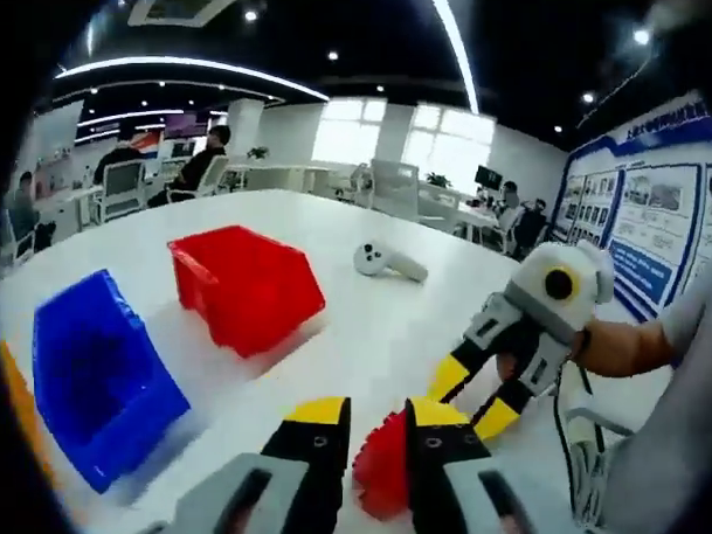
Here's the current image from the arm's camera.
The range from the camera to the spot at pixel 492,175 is 3.75 meters.
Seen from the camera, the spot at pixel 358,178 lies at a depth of 4.05 meters.
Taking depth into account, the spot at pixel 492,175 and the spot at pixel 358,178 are 2.42 meters apart.
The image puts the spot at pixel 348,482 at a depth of 0.12 meters.
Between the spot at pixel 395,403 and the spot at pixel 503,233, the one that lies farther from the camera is the spot at pixel 503,233.
